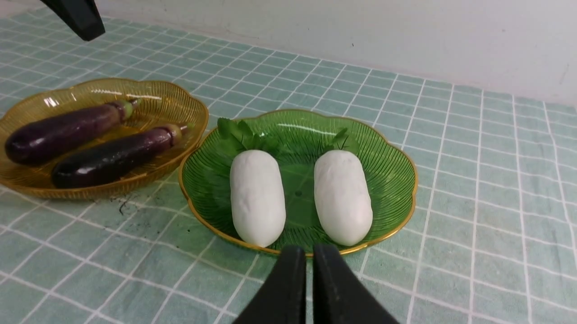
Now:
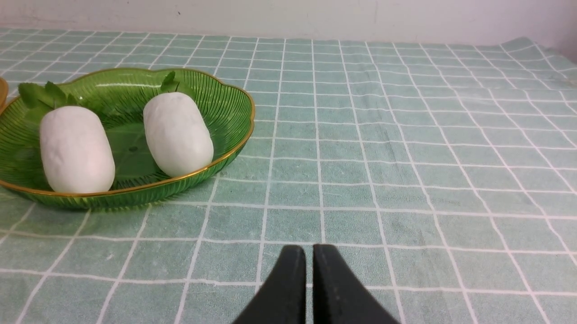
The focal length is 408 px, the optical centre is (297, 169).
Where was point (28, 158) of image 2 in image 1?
[216, 184]
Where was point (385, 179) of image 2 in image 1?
[545, 294]
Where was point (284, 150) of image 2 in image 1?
[438, 227]
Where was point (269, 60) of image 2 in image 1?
[433, 110]
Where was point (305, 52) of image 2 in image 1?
[473, 105]
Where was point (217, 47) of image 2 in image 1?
[382, 86]
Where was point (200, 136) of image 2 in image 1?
[363, 207]
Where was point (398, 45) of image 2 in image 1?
out of view
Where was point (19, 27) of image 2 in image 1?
[213, 36]
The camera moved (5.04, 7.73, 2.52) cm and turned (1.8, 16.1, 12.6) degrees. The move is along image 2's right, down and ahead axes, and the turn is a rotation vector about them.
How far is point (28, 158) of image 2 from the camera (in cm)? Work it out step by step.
Same point in image 1: (216, 184)
Lens distortion: small
Without the rotation = (216, 184) rotated by (-1.8, -16.1, -12.6) degrees = (94, 232)
Disparity in y = 232 - 158 = 74 px
Pixels from centre = 232 - 169 = 63 px
Depth = (focal length × move down - pixels from centre × move ahead) / disparity = (408 × 7.73 - 63 × 2.52) / 74 = (3153.84 - 158.76) / 74 = 2995.08 / 74 = 40.5 cm
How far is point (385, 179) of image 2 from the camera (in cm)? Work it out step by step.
Same point in image 1: (545, 294)
Lens distortion: small
Without the rotation = (545, 294) rotated by (-1.8, -16.1, -12.6) degrees = (429, 253)
Disparity in y = 253 - 179 = 74 px
Pixels from centre = 253 - 169 = 84 px
Depth = (focal length × move down - pixels from centre × move ahead) / disparity = (408 × 7.73 - 84 × 2.52) / 74 = (3153.84 - 211.68) / 74 = 2942.16 / 74 = 39.8 cm
